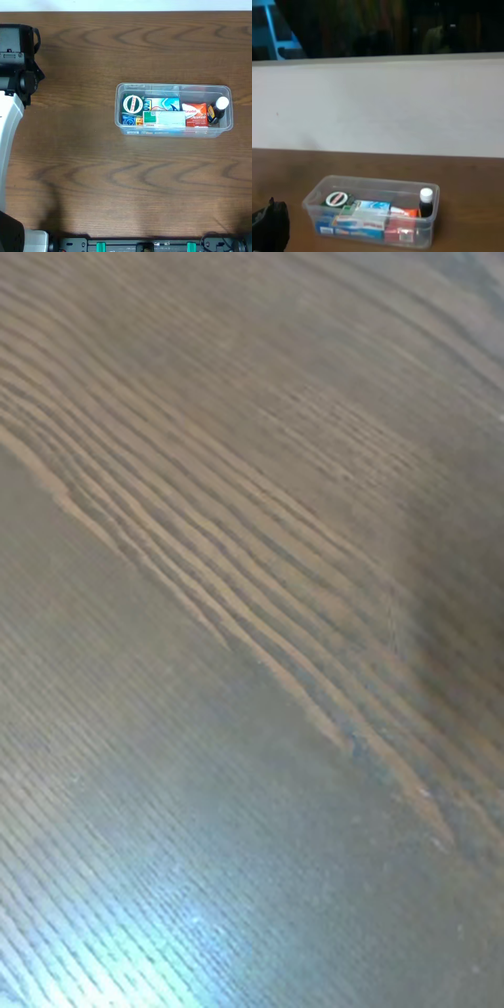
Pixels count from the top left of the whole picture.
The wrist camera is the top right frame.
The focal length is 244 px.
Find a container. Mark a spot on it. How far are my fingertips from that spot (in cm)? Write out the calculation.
Where the fingertips would meet: pixel (407, 222), depth ≈ 9.5 cm
Container: pixel (321, 196), depth ≈ 65.5 cm
Ahead = object depth - fingertip depth = 65.5 - 9.5 = 56.0 cm
Right of the fingertips ≈ -23.5 cm
Down from the fingertips ≈ 13.5 cm
Straight-line distance = sqrt(ahead^2 + right^2 + down^2) = sqrt(56.0^2 + (-23.5)^2 + 13.5^2) = 62.2 cm
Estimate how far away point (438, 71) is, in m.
0.82
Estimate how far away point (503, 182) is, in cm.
77.2
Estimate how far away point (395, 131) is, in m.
0.94
